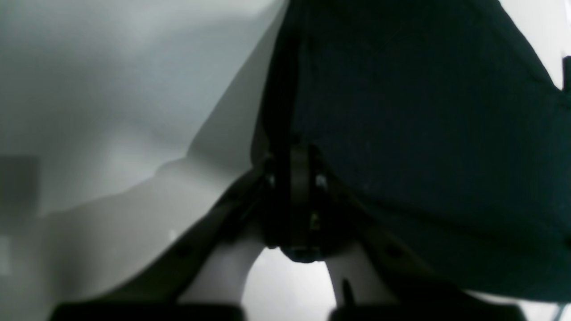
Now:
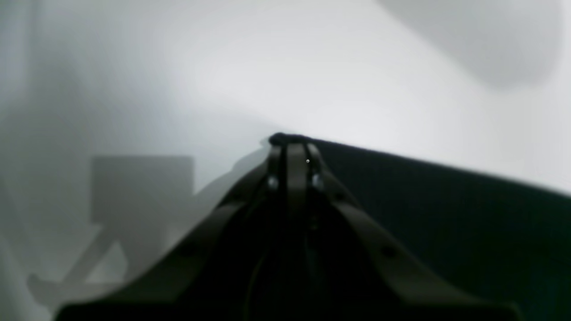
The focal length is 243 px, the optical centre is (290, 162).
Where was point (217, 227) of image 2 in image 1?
on the gripper
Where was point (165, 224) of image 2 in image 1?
out of view
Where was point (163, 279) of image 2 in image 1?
on the gripper
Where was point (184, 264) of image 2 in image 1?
on the gripper
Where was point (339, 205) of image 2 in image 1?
on the gripper
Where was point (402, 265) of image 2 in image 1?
on the gripper
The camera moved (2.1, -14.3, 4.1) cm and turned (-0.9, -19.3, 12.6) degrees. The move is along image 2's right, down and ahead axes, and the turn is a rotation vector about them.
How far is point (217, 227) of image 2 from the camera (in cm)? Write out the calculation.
Same point in image 1: it moves with the camera, so can't triangulate
Depth by eye: about 6.9 cm
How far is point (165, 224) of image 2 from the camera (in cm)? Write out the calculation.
Same point in image 1: out of view, so can't triangulate
Depth by eye: about 12.2 cm
